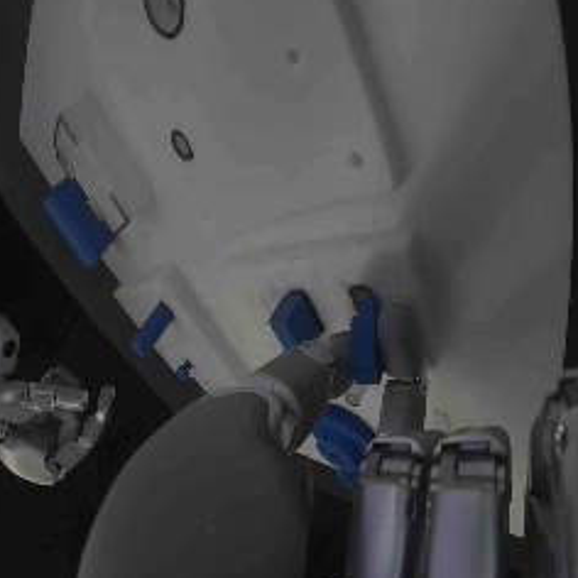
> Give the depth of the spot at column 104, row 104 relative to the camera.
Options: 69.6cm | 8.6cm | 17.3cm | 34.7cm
17.3cm
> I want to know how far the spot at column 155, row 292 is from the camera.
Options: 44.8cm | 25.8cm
25.8cm
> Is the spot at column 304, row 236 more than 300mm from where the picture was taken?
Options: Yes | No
No
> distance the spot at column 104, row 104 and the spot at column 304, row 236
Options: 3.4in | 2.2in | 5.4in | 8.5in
5.4in
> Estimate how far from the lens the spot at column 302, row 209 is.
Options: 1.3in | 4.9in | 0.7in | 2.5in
4.9in
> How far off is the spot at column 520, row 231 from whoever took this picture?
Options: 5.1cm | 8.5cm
8.5cm
